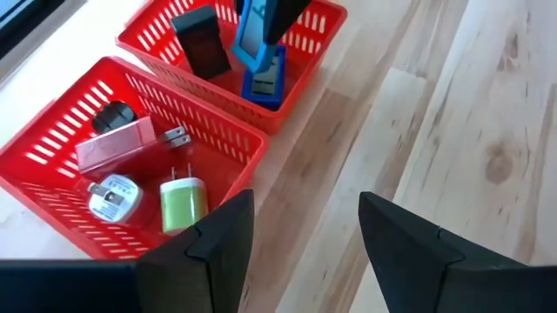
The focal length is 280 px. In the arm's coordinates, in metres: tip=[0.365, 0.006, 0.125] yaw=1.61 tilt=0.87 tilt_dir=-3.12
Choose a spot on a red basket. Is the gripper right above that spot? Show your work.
Red basket: at (39, 174)
Spot straight below the gripper: (292, 259)
Error right in the picture ~ -0.185 m
Error up in the picture ~ 0.053 m
Picture right, in the arm's axes = (cos(yaw), sin(yaw)) = (cos(1.61), sin(1.61)) = (-0.039, 0.999)
Picture up, in the arm's axes = (-sin(yaw), cos(yaw)) = (-0.999, -0.039)
Move = error right * picture right + error up * picture up = -0.185 * (-0.039, 0.999) + 0.053 * (-0.999, -0.039) = (-0.046, -0.187) m
Target = tip + move = (0.365, 0.006) + (-0.046, -0.187) = (0.319, -0.181) m
Length of the move = sqrt((-0.046)**2 + (-0.187)**2) = 0.193 m
Lined up (within 0.02 m)? 0.193 >= 0.02, so no
